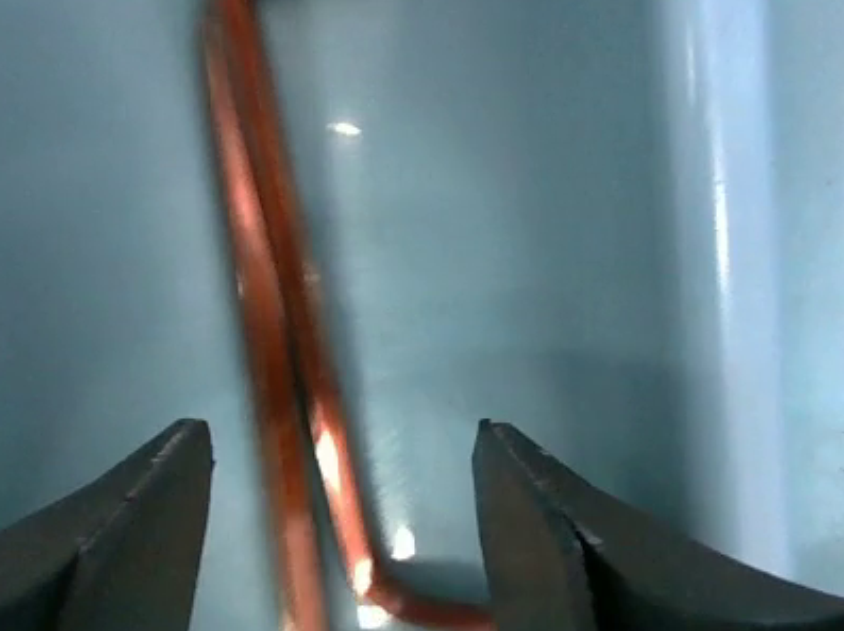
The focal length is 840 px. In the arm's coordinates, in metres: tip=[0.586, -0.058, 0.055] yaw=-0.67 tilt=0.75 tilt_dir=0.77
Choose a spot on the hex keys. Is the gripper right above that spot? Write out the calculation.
Hex keys: at (271, 345)
Going straight down, the gripper lands at: (327, 407)
Error right in the picture ≈ -0.011 m
Error up in the picture ≈ 0.013 m
Picture right, in the arm's axes = (cos(yaw), sin(yaw)) = (cos(-0.67), sin(-0.67)) = (0.784, -0.621)
Picture up, in the arm's axes = (-sin(yaw), cos(yaw)) = (0.621, 0.784)
Move = error right * picture right + error up * picture up = -0.011 * (0.784, -0.621) + 0.013 * (0.621, 0.784) = (-0.001, 0.017) m
Target = tip + move = (0.586, -0.058) + (-0.001, 0.017) = (0.585, -0.041) m
Length of the move = sqrt((-0.001)^2 + 0.017^2) = 0.017 m
Lined up (within 0.02 m)? 0.017 < 0.02, so yes
